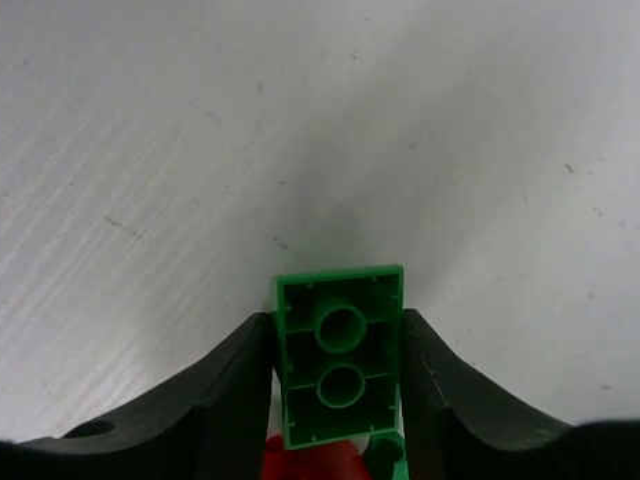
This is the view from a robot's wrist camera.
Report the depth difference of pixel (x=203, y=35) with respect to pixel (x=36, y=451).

Pixel (x=203, y=35) sits 8.7 centimeters further back.

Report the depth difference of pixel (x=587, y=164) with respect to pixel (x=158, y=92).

Pixel (x=587, y=164) sits 3.4 centimeters further back.

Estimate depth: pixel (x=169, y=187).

13.7 centimeters or so.

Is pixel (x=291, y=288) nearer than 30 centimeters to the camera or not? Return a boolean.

true

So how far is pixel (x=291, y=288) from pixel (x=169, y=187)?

I'd say 3.9 centimeters.

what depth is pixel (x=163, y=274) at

Around 14.3 centimeters.

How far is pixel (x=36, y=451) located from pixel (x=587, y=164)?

My estimate is 16.6 centimeters.

